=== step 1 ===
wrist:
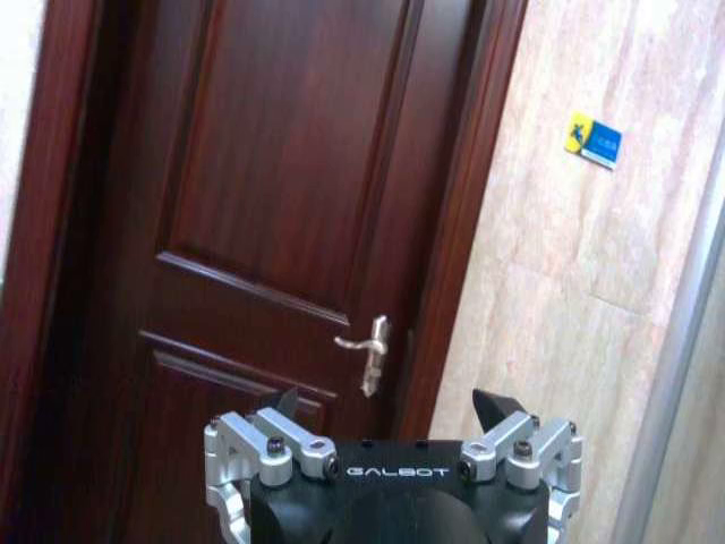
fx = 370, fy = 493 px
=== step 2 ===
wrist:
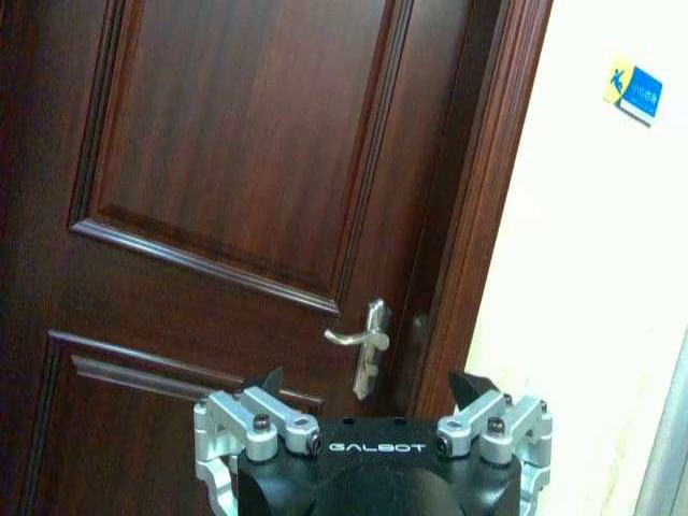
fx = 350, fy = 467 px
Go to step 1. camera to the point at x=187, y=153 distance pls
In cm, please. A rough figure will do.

Approximately 76 cm.

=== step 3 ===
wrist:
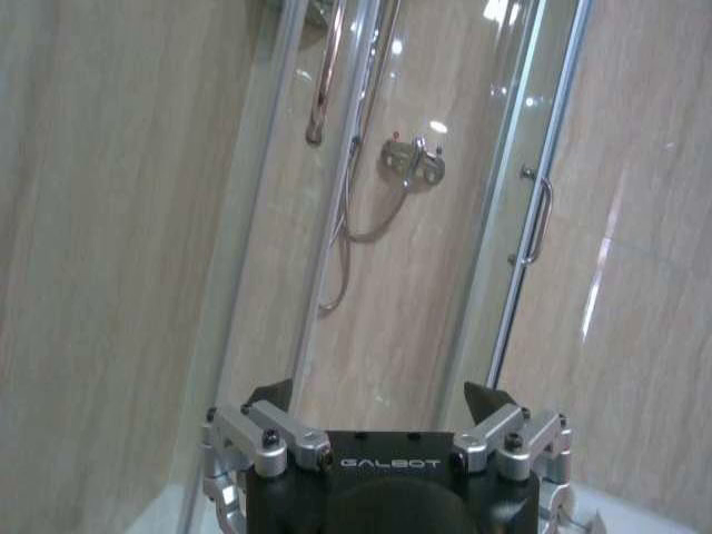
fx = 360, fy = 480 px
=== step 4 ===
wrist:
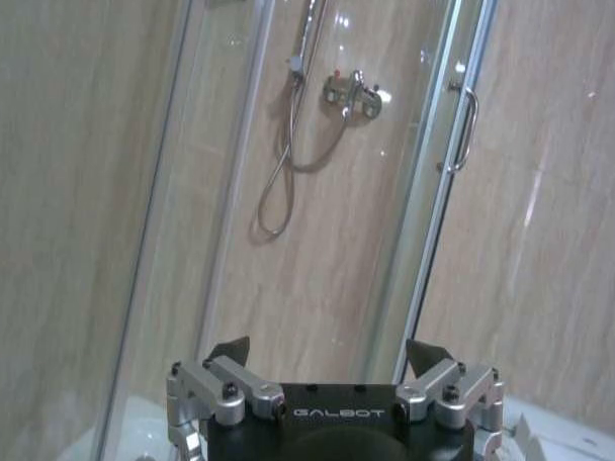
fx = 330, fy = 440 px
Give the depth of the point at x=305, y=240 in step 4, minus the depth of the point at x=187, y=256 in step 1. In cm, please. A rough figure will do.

12 cm.

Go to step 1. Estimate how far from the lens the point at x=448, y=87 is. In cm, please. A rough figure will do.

Approximately 82 cm.

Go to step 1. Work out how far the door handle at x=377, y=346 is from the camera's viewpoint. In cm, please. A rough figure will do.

Approximately 80 cm.

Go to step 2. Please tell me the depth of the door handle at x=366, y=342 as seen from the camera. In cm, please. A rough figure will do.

Approximately 60 cm.

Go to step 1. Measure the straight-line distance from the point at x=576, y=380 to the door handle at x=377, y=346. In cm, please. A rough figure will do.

Approximately 43 cm.

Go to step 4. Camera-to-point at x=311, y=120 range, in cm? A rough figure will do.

Approximately 87 cm.

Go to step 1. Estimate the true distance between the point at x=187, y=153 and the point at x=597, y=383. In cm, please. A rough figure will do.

Approximately 95 cm.

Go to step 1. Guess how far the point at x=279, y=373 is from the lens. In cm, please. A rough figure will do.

Approximately 80 cm.

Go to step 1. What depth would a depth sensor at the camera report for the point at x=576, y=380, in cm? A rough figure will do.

Approximately 79 cm.

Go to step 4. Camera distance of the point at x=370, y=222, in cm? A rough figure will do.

Approximately 88 cm.

